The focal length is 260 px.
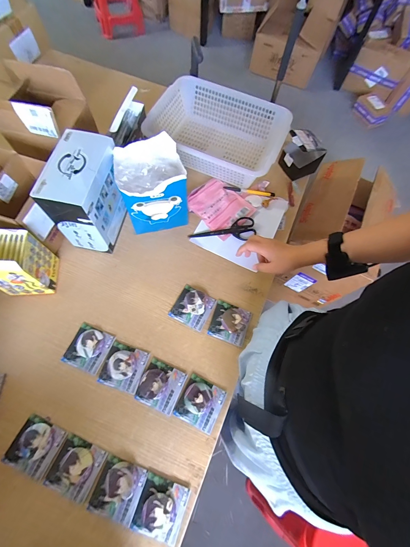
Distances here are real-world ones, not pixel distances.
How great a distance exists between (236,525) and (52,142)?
4.741 ft

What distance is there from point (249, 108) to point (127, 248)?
53.0 cm

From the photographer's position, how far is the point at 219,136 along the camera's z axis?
800mm

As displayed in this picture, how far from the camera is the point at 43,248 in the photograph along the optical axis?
55.6cm

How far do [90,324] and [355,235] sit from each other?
1.798ft

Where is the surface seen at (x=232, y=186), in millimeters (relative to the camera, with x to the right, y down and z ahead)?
(77, -245, 724)

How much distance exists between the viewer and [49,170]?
0.480m

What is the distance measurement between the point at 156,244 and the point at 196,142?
1.200 feet

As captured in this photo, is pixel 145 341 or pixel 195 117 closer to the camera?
pixel 145 341

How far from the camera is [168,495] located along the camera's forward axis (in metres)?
0.456

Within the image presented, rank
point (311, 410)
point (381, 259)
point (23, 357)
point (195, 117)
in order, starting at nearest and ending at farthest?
1. point (311, 410)
2. point (381, 259)
3. point (23, 357)
4. point (195, 117)

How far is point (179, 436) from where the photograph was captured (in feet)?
1.641

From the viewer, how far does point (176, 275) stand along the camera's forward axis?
0.623 meters

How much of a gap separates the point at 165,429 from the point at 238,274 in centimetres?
36.5

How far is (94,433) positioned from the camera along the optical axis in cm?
49.4

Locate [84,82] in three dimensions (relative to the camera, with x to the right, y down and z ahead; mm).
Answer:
(-418, -662, 889)

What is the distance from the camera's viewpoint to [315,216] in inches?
34.91

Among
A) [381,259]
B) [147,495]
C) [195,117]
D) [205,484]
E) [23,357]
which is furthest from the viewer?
[205,484]

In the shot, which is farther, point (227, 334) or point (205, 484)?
point (205, 484)

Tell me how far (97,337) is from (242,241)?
40.9cm

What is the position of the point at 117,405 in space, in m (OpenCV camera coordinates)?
(-0.176, 0.265, 0.516)

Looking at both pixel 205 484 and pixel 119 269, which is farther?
pixel 205 484

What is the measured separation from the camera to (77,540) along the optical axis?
43.9cm
